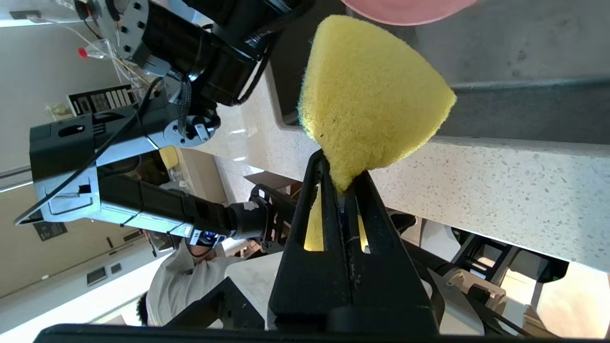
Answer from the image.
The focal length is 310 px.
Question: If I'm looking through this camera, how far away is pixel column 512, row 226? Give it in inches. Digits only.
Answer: 11.6

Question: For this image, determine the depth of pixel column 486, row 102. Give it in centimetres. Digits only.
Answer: 39.9

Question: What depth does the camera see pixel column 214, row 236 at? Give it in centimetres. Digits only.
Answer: 63.9

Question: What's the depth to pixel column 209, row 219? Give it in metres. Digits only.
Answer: 0.629

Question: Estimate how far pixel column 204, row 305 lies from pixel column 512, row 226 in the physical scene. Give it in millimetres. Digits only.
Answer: 348

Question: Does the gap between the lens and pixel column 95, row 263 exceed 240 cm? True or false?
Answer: true

